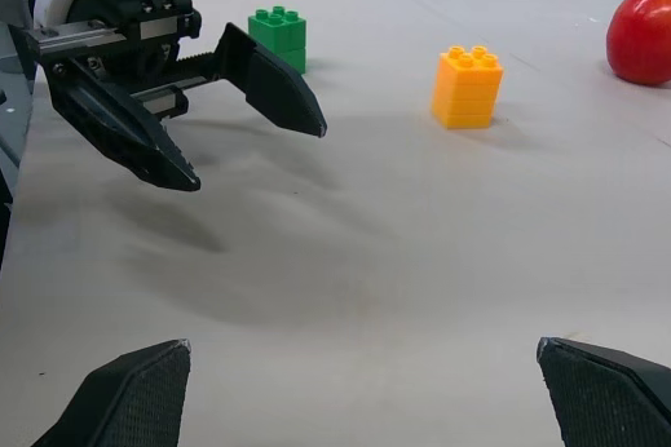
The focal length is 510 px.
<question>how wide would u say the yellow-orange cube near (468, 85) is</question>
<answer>4.1 cm</answer>
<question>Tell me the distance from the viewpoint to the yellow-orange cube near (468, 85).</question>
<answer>Close to 31.4 cm.</answer>
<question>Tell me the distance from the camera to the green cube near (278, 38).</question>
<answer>Around 36.0 cm.</answer>
